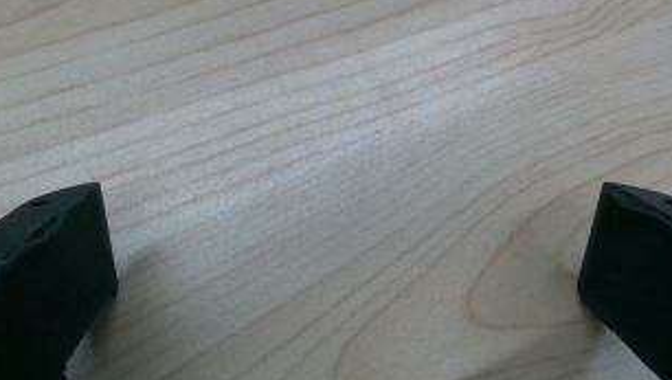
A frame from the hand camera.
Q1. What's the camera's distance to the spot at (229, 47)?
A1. 127 millimetres.

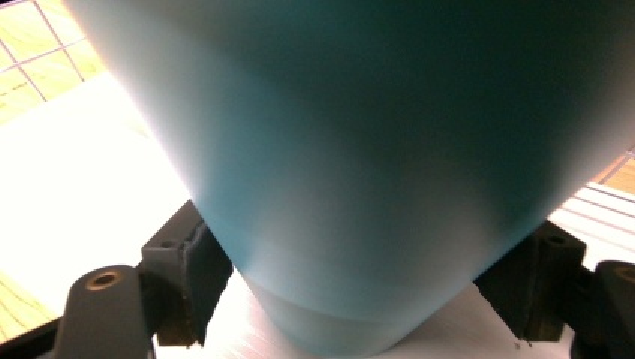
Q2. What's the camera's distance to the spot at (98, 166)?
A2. 176 millimetres.

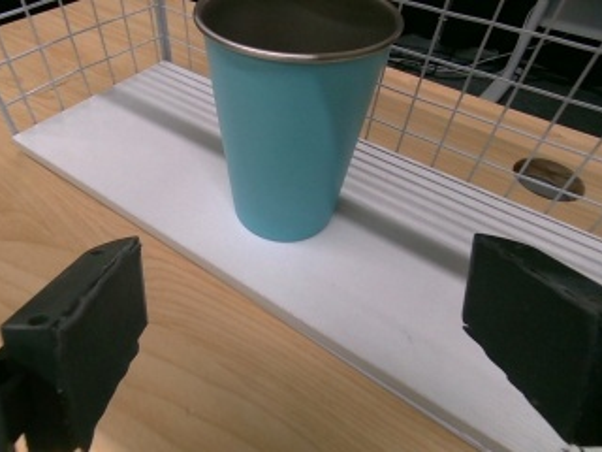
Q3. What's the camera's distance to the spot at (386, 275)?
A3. 245 millimetres.

